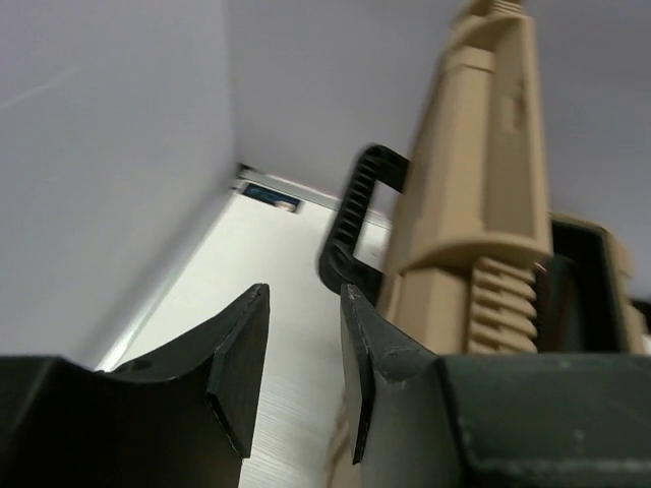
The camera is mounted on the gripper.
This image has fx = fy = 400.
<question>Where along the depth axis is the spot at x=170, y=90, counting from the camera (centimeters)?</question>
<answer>47.9 cm</answer>
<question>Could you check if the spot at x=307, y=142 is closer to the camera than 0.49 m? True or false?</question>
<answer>false</answer>
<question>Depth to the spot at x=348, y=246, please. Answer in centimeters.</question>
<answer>28.7 cm</answer>
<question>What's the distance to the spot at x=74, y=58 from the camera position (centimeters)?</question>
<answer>34.1 cm</answer>
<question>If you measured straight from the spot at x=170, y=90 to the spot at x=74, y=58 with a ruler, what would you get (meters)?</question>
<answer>0.145 m</answer>
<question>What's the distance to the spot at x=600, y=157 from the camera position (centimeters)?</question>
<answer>50.1 cm</answer>
